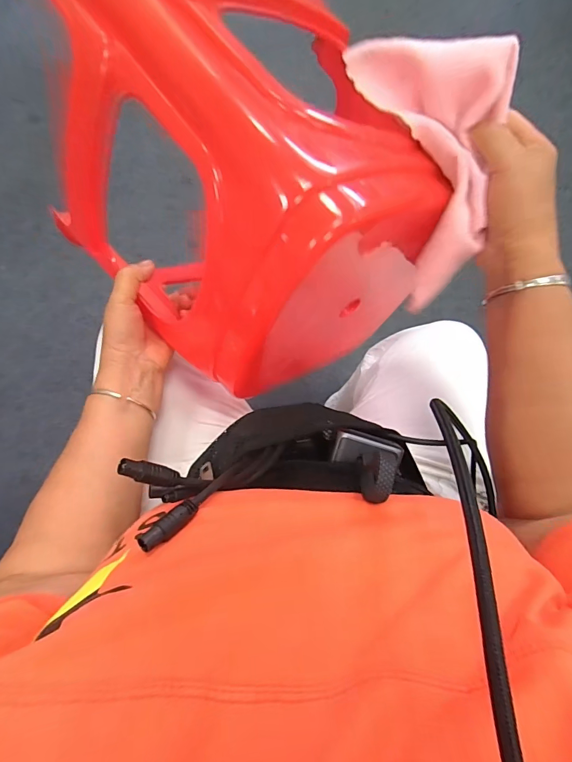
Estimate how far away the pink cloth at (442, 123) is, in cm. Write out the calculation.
Endpoints: (414, 38), (421, 309)
Actual size: about 20.7 cm
Size in pixels = sqrt((421 - 414)^2 + (309 - 38)^2) = 271 px
Focal length: about 400 px
Distance from the camera = focal length * actual size / size in pixels = 400 * 20.7 / 271 = 30.6 cm
